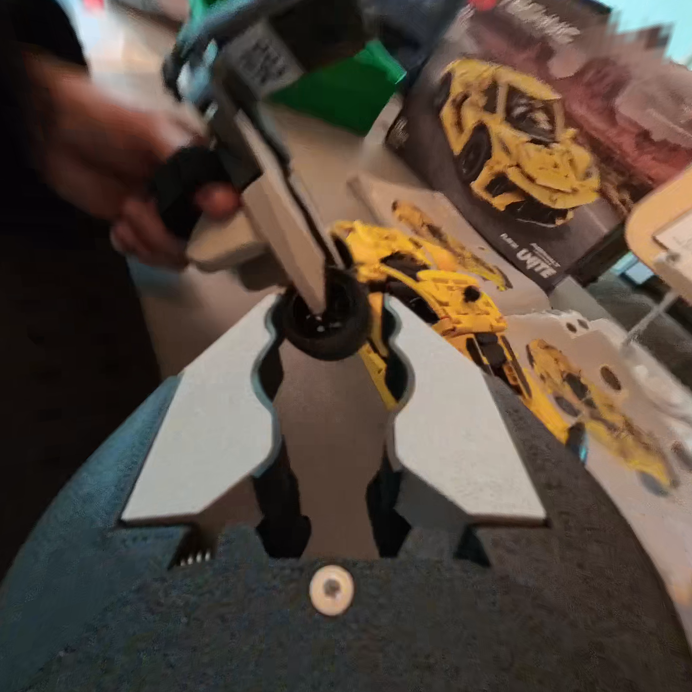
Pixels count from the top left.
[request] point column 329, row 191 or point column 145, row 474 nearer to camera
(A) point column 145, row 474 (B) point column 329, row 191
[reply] A
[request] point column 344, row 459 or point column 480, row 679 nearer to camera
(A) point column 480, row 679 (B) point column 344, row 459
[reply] A
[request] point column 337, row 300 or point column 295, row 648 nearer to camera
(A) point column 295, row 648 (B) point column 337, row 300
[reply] A
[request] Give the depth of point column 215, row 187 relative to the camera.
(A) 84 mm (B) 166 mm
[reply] B
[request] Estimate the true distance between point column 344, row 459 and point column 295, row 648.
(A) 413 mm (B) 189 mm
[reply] B
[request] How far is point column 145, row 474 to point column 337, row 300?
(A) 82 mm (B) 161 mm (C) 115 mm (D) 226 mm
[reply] C
